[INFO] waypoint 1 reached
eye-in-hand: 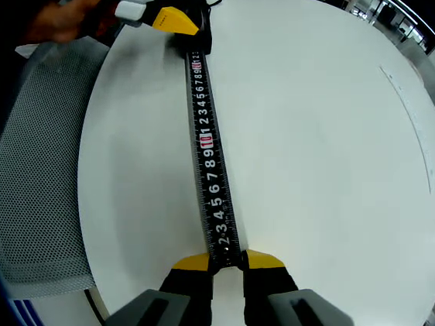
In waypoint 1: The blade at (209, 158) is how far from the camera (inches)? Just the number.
5.0
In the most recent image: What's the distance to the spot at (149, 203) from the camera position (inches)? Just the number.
5.4
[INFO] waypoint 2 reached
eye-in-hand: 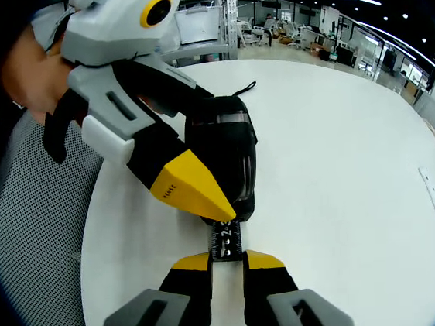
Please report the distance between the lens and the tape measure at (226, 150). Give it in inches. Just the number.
3.6
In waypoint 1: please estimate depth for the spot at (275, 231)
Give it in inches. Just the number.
4.8
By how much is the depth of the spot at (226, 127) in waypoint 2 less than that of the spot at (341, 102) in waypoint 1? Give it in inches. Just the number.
2.3
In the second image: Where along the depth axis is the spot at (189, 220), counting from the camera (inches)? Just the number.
5.6
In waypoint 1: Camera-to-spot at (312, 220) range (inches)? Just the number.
4.8
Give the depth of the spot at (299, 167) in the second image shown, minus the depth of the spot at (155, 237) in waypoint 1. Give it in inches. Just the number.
1.5
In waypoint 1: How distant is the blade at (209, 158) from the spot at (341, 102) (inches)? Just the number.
7.0
